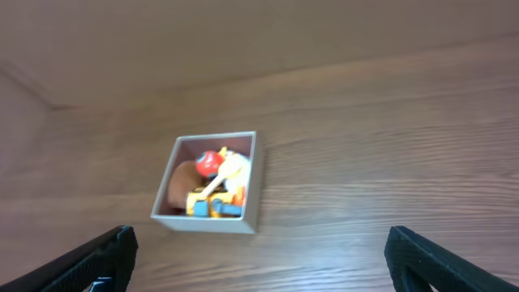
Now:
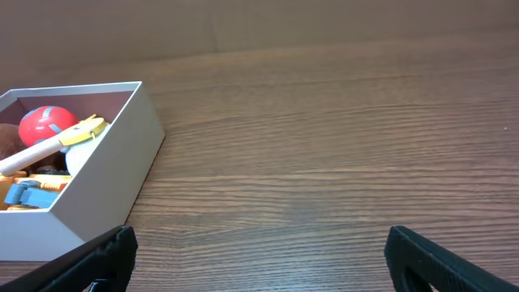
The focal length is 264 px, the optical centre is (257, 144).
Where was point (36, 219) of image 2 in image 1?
[236, 223]
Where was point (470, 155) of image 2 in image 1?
[467, 170]
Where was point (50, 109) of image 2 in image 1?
[212, 154]
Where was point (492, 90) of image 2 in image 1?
[503, 110]
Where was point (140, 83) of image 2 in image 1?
[254, 133]
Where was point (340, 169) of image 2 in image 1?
[379, 180]
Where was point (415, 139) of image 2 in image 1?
[431, 157]
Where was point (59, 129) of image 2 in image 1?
[218, 165]
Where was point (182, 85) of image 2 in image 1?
[265, 109]
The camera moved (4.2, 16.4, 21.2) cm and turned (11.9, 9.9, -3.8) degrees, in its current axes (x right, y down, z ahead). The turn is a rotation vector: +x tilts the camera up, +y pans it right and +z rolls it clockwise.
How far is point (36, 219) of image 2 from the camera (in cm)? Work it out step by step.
Same point in image 1: (236, 223)
Lens distortion: small
With the camera's turn undone = (236, 223) rotated by (-11.9, -9.9, 3.8) degrees = (177, 288)
Disparity in x = 177 - 36 = 141 px
Pixels from centre = 177 - 257 = -80 px
Depth = (focal length × move right - pixels from centre × move ahead) / disparity = (264 × 4.2 - (-80) × 21.2) / 141 = (1108.8 - (-1696)) / 141 = 2804.8 / 141 = 19.9 cm
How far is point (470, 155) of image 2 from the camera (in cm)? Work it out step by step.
Same point in image 1: (467, 170)
Lens distortion: small
With the camera's turn undone = (467, 170) rotated by (-11.9, -9.9, 3.8) degrees = (405, 233)
Disparity in y = 233 - 155 = 78 px
Pixels from centre = 233 - 144 = 89 px
Depth = (focal length × move down - pixels from centre × move ahead) / disparity = (264 × 16.4 - 89 × 21.2) / 78 = (4329.6 - 1886.8) / 78 = 2442.8 / 78 = 31.3 cm
